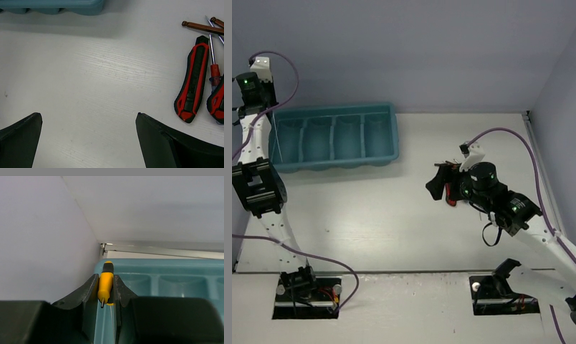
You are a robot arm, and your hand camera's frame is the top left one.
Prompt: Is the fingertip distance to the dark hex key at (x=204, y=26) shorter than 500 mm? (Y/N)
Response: Y.

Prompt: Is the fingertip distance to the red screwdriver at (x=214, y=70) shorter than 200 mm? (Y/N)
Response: N.

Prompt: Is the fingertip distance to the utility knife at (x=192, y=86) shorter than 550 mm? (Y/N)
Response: Y.

